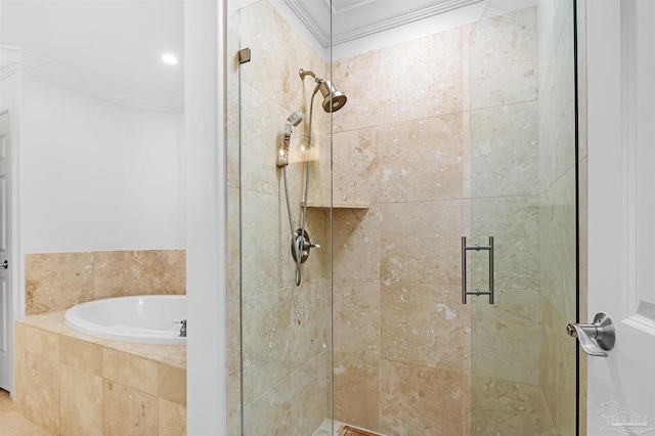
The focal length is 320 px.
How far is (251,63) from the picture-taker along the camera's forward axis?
1.27m

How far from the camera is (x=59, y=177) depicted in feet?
7.87

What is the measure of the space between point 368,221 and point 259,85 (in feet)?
3.27

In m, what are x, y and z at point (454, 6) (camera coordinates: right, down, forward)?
(0.69, -1.14, 1.75)

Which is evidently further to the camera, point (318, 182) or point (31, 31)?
point (31, 31)

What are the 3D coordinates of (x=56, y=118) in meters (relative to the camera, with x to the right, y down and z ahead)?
(-2.01, -0.74, 2.40)

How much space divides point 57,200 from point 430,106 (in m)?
2.67

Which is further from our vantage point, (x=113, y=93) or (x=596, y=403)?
(x=113, y=93)

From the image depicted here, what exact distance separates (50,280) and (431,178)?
2635 mm

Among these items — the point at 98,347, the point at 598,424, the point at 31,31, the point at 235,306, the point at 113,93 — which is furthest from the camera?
the point at 113,93

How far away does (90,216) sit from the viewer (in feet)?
8.52

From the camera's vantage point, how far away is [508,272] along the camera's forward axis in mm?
1112

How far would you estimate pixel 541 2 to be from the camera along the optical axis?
3.20 ft

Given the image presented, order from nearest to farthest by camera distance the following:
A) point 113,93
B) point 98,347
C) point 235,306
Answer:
point 235,306
point 98,347
point 113,93

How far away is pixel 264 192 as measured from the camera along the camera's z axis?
1.29 meters

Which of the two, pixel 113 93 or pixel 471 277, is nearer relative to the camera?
pixel 471 277

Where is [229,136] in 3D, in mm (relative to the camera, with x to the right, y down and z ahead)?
(-372, -310, 1233)

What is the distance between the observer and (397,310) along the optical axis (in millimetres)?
1840

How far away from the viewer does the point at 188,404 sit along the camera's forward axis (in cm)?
124

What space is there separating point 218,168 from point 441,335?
1.40 m

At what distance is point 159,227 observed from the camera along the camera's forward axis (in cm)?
289

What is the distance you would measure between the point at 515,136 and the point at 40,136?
9.68 feet

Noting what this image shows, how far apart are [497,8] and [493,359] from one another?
131cm
